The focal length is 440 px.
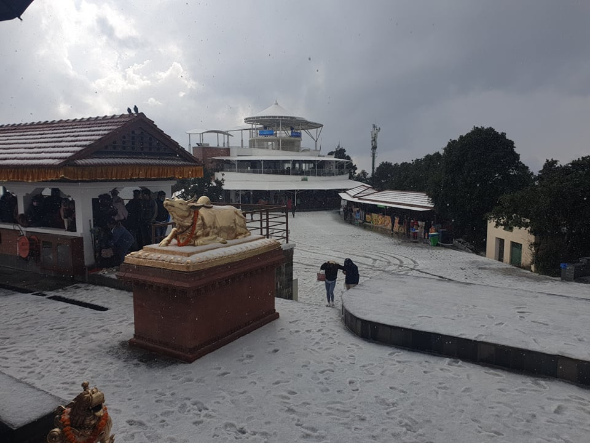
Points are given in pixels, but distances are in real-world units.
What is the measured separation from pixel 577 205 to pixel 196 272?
15.5 metres

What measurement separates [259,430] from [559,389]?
12.7 feet

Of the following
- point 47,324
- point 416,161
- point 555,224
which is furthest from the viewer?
point 416,161

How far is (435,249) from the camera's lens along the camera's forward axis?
22812 millimetres

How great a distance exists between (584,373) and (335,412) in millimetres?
3368

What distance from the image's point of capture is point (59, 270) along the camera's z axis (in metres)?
10.5

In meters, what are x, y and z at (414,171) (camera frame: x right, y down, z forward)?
(12.18, -5.04, 45.22)

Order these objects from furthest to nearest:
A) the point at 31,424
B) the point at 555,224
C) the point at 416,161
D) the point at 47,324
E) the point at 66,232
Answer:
the point at 416,161
the point at 555,224
the point at 66,232
the point at 47,324
the point at 31,424

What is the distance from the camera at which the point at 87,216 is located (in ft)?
33.2

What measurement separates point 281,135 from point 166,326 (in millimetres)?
49554

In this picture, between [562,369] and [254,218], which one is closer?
[562,369]

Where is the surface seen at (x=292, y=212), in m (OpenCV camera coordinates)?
(-0.25, -0.81, 40.56)

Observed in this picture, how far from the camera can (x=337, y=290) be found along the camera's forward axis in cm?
1416

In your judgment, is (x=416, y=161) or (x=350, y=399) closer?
(x=350, y=399)

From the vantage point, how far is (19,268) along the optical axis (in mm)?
11484

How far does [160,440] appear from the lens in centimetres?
453

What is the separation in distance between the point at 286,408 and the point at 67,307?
18.1 ft

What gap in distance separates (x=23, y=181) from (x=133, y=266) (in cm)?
499

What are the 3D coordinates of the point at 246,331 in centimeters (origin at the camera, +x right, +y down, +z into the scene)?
(-80, 181, 734)

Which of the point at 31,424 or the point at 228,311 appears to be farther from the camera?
the point at 228,311

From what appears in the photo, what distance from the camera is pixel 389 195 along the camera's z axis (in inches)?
1264

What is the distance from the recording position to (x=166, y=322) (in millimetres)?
6492

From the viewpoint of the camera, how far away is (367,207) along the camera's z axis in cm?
3397
